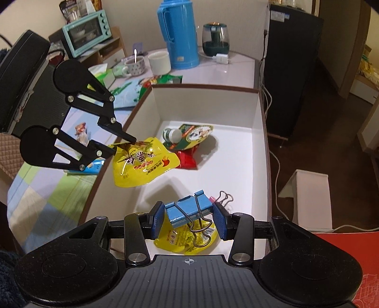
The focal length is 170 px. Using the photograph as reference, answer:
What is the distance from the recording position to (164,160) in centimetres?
21.1

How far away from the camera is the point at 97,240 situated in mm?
62

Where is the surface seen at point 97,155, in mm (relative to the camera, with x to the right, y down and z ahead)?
(-109, -10, 193)

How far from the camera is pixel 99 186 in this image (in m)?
0.24

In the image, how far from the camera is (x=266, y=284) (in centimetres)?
3.9

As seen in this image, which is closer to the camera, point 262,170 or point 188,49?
point 262,170

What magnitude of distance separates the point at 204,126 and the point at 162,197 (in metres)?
0.18

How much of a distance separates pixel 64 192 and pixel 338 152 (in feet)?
6.23

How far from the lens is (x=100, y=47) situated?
103.7cm

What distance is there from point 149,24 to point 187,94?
120.8cm

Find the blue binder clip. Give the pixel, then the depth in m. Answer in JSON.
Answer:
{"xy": [189, 210], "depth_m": 0.142}

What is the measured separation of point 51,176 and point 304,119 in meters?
1.91

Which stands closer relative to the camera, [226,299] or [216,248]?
[226,299]

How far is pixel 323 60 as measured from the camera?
6.617 feet

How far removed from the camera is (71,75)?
0.484ft

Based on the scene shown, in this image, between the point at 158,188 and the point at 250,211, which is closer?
the point at 250,211

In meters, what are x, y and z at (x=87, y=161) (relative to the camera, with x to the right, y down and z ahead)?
(-0.120, -0.003, 0.186)

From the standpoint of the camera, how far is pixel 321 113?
1.49 m
